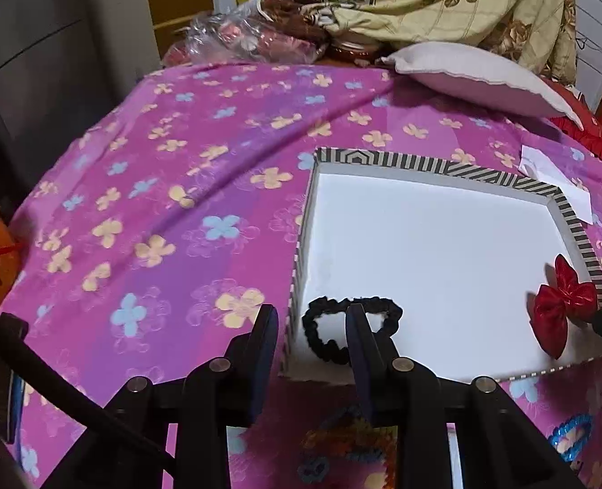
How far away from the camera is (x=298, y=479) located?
136 millimetres

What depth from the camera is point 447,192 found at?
281mm

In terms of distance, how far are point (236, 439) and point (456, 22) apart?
971 millimetres

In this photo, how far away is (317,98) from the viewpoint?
1.427ft

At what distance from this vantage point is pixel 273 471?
14.1 cm

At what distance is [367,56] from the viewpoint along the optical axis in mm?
645

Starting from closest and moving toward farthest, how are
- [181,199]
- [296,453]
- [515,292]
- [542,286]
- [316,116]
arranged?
[296,453], [542,286], [515,292], [181,199], [316,116]

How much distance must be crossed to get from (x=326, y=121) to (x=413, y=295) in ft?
0.901

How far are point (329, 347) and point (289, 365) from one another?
0.103 feet

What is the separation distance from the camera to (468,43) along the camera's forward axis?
1.711 feet

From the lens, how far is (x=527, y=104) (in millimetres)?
345

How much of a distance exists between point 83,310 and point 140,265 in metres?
0.080

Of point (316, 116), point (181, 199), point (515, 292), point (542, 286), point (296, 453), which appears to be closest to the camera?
point (296, 453)

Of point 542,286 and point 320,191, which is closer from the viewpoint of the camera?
point 542,286

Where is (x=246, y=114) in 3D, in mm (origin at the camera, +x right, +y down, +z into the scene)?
(-90, -210, 412)

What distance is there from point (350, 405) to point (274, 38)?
2.742 ft

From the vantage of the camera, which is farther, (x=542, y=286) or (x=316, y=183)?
(x=316, y=183)

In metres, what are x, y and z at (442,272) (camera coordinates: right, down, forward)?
(0.125, 0.025, 0.223)

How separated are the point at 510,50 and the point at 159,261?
42.19 inches

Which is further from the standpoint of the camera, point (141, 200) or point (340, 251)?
point (141, 200)

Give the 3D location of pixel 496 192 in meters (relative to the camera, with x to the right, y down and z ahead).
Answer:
(0.238, -0.064, 0.275)

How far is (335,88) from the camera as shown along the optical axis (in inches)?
18.27

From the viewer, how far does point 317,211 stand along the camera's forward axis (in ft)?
0.887
